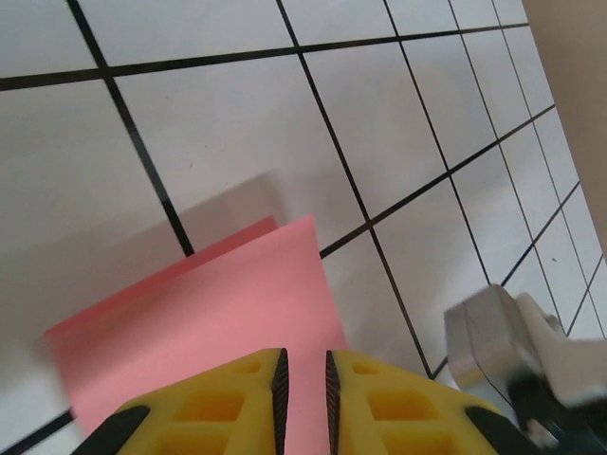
From the camera, how far is point <576, 48>?
around 462 millimeters
Which is closest to the camera between point <266, 103> and point <180, 270>?
point <180, 270>
Checking: how far is point <321, 323> from my camera right now?
around 176 millimeters
What's the distance between point <23, 418> and point <321, 323>?
around 113 millimeters
Next, the distance between point <576, 48> and point <266, 103>.
around 487 millimeters
How far are point <446, 400> and point <180, 270> from each other?
around 102 millimeters
Tell me how far into the scene point <23, 418> sits, measured from the camera.
around 105 millimeters
